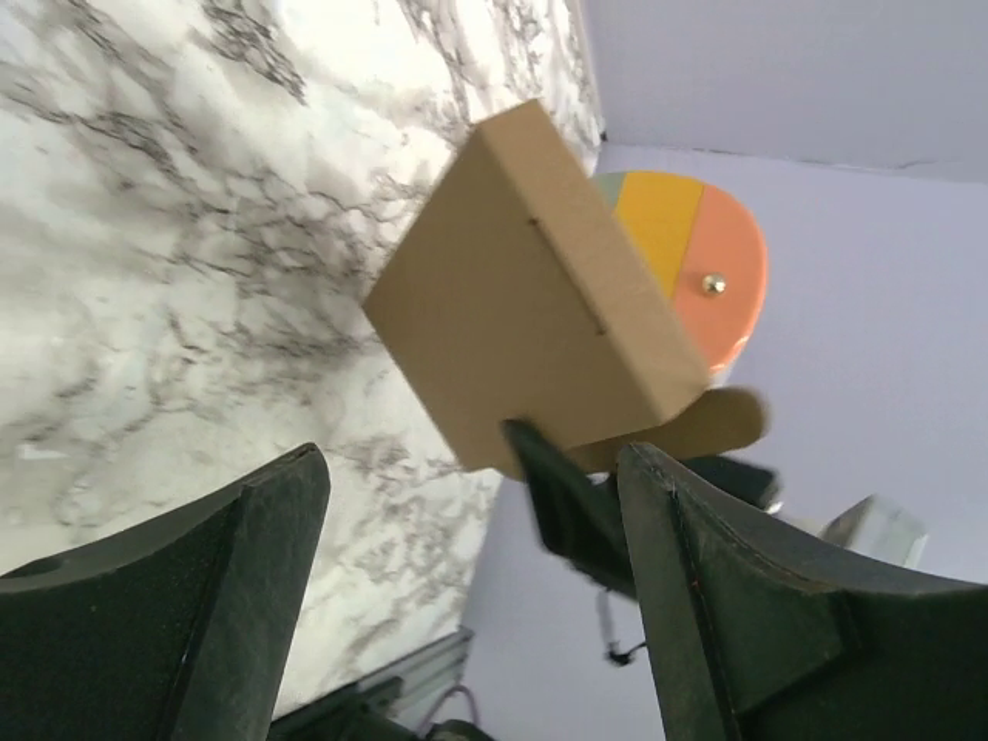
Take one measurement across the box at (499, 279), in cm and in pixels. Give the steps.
Physical size ≈ 12.9 cm
Endpoints: (438, 182), (602, 441)
Size in the image = √((602 − 438)² + (441 − 182)²) = 307 px
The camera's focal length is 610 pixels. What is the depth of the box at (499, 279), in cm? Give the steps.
Depth = focal length × physical size / size in the image = 610 × 12.9 / 307 = 25.6 cm
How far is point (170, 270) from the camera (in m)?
0.269
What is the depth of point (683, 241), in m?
0.590
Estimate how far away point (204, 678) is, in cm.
8.6
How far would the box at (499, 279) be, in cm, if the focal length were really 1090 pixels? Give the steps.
Depth = focal length × physical size / size in the image = 1090 × 12.9 / 307 = 45.8 cm
